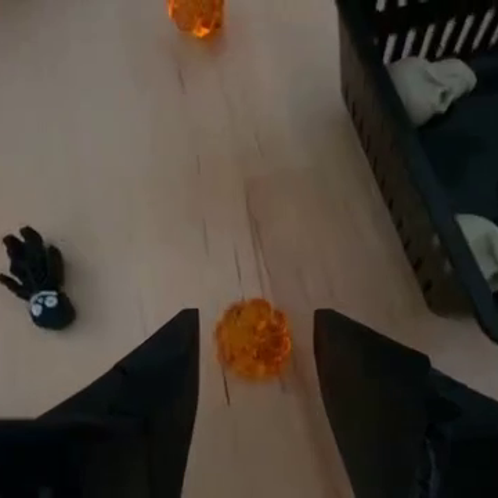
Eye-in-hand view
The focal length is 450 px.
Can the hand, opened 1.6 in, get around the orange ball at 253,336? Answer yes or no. yes
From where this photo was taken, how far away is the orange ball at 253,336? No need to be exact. The camera sees the orange ball at 253,336 at a depth of 5 in.
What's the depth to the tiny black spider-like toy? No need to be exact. Along the camera's viewing axis, the tiny black spider-like toy is 6 in out.
